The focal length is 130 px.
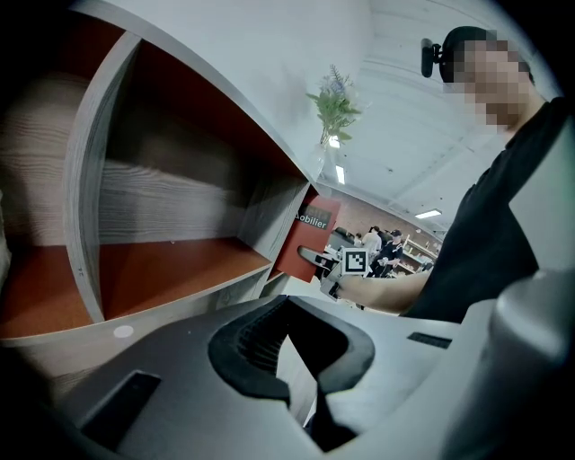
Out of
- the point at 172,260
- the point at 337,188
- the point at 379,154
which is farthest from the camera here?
the point at 337,188

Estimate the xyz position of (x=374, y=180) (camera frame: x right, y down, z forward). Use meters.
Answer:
(2.544, -1.458, 3.421)

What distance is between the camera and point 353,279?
1.046ft

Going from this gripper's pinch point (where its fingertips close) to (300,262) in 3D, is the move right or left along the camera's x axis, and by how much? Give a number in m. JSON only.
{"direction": "right", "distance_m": 0.033}

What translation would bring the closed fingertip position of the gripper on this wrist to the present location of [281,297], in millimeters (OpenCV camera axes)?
(-12, 1, -8)

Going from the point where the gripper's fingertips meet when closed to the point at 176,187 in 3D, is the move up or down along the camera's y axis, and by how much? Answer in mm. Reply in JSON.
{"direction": "up", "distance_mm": 123}

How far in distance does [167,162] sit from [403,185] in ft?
14.05

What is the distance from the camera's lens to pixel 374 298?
0.31m

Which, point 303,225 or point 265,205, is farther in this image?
point 303,225

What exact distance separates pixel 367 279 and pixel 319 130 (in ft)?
1.85

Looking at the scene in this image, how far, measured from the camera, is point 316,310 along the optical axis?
0.272 feet

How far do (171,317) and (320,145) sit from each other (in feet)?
2.09

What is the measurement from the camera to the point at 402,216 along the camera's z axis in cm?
408.7

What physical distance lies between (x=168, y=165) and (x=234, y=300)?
1.263 feet

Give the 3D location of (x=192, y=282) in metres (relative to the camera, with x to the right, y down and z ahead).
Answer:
(-0.128, 0.071, 0.157)

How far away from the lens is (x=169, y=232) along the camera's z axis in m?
0.20

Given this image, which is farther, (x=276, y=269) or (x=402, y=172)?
(x=402, y=172)

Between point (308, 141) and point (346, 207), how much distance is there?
5039 mm

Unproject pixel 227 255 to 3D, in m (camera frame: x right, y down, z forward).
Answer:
(-0.119, 0.051, 0.259)

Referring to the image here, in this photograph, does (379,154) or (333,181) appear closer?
(379,154)

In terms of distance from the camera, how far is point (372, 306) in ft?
1.03

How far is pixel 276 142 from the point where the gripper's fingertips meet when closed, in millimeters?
164

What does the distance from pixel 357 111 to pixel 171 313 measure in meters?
0.68

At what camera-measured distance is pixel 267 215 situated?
0.32 metres

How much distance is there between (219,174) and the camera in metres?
0.24

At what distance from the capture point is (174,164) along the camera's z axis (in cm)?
16.1

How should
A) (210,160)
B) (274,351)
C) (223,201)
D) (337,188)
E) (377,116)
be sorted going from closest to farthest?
(274,351) → (210,160) → (223,201) → (377,116) → (337,188)
